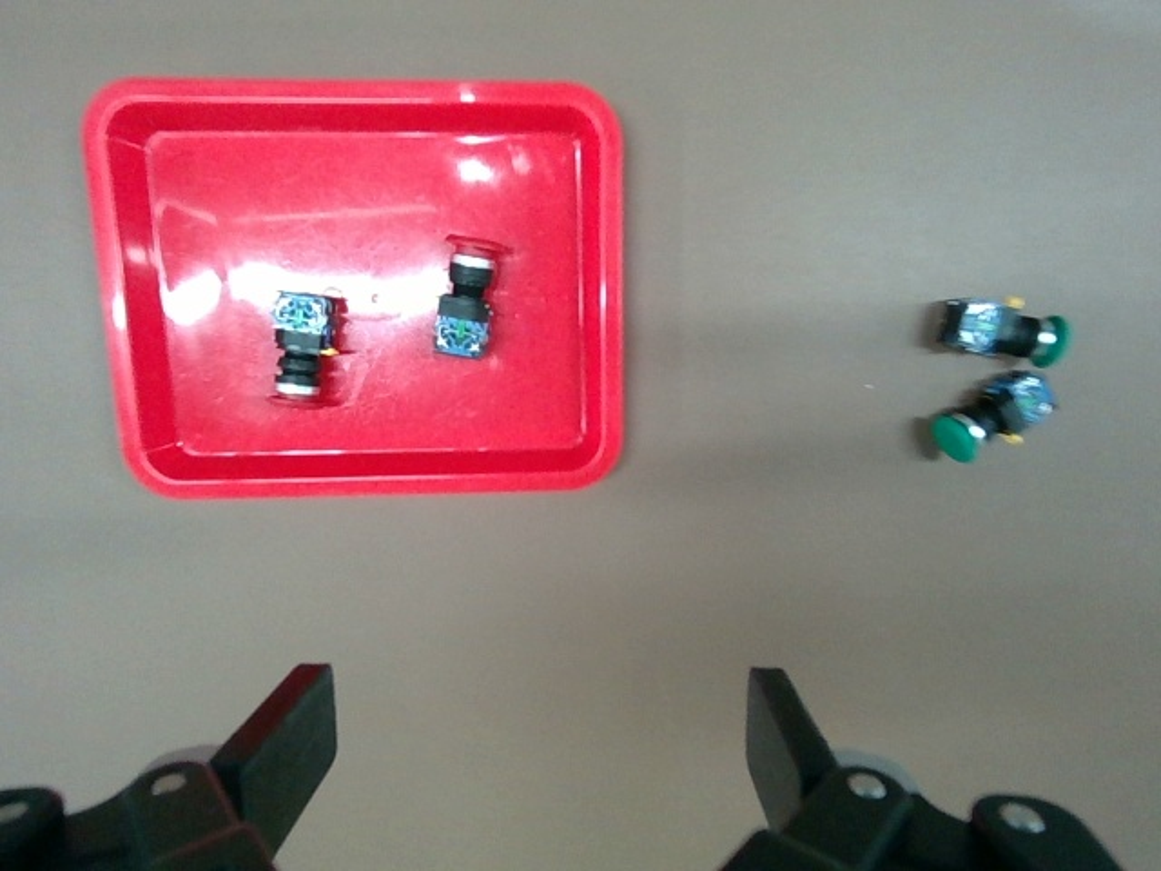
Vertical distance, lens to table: 0.503m.
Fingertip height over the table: 0.352m.
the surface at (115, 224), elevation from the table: 0.024m.
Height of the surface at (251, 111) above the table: 0.018m.
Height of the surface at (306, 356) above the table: 0.025m.
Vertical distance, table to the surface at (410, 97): 0.029m.
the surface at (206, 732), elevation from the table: 0.000m.
